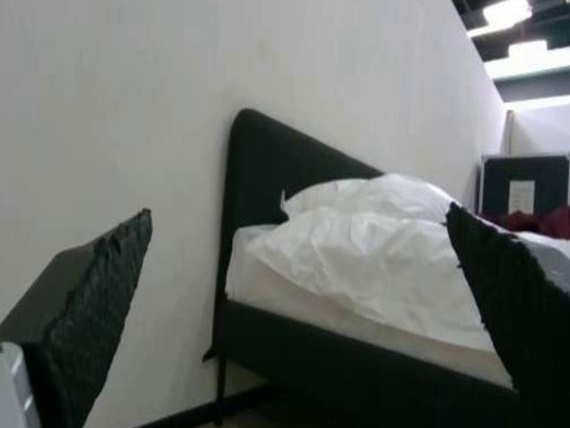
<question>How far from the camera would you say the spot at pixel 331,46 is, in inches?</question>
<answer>It's about 65.3 inches away.</answer>
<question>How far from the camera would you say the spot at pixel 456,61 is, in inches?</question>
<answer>It's about 119.2 inches away.</answer>
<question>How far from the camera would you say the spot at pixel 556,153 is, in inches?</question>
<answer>It's about 127.6 inches away.</answer>
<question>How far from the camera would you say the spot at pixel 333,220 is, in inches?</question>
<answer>It's about 41.4 inches away.</answer>
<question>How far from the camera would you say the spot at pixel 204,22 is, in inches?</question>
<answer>It's about 44.9 inches away.</answer>
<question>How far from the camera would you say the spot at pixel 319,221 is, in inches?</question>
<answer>It's about 42.0 inches away.</answer>
